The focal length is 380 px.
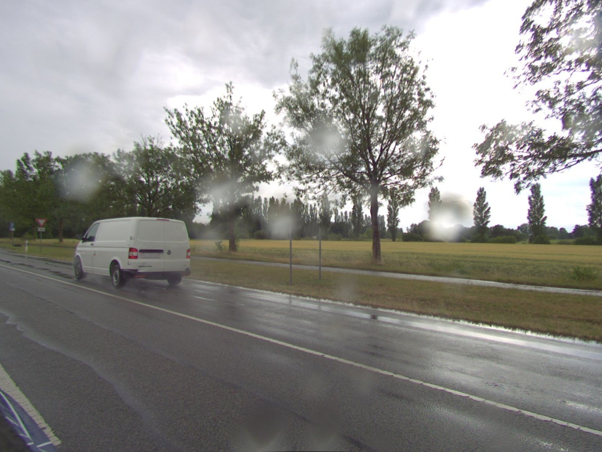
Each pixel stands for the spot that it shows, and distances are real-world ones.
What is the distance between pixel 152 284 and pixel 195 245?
1.46 meters

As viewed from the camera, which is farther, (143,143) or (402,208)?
(143,143)

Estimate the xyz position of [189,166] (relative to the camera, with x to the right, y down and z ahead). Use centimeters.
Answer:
(-948, -489, 3209)

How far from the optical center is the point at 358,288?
39.2 ft

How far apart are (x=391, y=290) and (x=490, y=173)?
6.29m

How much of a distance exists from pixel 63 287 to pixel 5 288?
131cm

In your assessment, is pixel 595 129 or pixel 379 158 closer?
pixel 595 129

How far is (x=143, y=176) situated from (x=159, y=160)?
2.85 metres

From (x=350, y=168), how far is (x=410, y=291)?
7587mm

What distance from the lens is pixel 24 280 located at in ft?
40.0

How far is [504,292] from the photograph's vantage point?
10408 mm

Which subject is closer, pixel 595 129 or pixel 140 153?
pixel 595 129

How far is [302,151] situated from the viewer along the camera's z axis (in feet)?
69.0

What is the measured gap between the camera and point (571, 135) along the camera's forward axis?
12464 millimetres

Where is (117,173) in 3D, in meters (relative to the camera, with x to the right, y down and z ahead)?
(-16.95, -4.70, 35.30)

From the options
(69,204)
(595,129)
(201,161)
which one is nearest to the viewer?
(595,129)

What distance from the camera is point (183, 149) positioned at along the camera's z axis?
29.9 m

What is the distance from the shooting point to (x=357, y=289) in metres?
11.7

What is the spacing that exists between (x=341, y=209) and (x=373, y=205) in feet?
7.01

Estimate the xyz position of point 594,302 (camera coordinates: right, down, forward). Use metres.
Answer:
(7.08, 1.79, 8.85)

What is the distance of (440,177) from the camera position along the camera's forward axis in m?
19.0

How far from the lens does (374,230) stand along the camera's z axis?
20.1m

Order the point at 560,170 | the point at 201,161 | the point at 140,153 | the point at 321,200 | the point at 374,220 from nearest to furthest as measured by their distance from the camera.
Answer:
the point at 560,170, the point at 374,220, the point at 321,200, the point at 201,161, the point at 140,153
